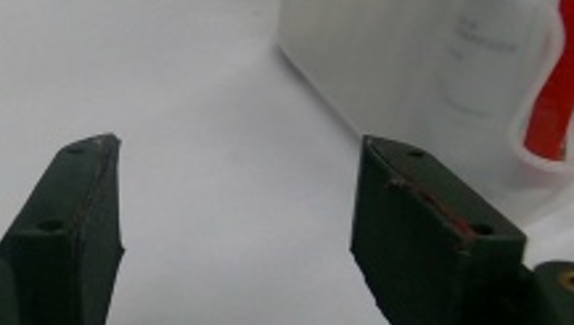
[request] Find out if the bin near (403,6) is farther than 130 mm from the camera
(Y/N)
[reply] Y
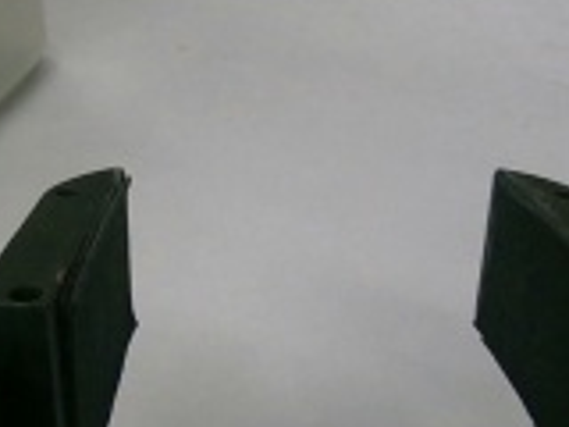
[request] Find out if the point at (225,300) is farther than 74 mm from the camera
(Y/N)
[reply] Y
